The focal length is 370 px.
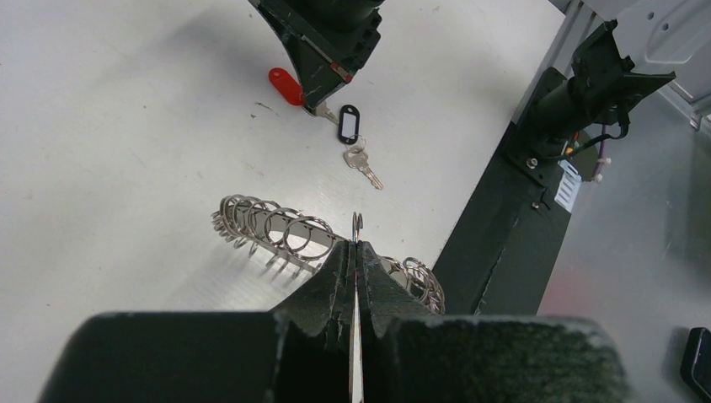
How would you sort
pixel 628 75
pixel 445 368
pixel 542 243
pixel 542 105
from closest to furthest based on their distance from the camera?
pixel 445 368 → pixel 628 75 → pixel 542 243 → pixel 542 105

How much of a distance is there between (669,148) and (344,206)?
566 millimetres

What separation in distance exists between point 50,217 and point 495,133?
0.45 m

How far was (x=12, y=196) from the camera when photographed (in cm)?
26.5

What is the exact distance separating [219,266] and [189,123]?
13.1 centimetres

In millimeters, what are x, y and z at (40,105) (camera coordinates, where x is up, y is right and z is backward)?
(76, -249, -291)

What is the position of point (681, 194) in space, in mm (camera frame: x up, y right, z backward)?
(11, 500, -547)

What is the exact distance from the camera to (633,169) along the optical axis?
0.53 meters

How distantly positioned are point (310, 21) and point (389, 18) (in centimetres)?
22.0

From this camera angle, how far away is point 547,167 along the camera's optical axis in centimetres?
46.0

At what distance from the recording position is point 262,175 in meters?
0.34

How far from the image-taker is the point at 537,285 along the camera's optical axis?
403 mm

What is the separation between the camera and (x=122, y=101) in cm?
31.3

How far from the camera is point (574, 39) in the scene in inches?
22.37

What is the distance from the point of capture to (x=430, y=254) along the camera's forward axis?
14.45 inches

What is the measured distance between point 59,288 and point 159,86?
18.3cm

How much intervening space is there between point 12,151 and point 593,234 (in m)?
0.60

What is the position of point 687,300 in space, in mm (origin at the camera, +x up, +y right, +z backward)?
(-134, 450, -481)

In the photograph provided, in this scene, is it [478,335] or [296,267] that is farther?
[296,267]

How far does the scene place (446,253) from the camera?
1.233 feet

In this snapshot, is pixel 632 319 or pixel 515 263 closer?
pixel 515 263

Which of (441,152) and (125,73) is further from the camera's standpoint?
(441,152)

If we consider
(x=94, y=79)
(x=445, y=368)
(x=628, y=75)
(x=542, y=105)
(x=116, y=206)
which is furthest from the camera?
(x=542, y=105)
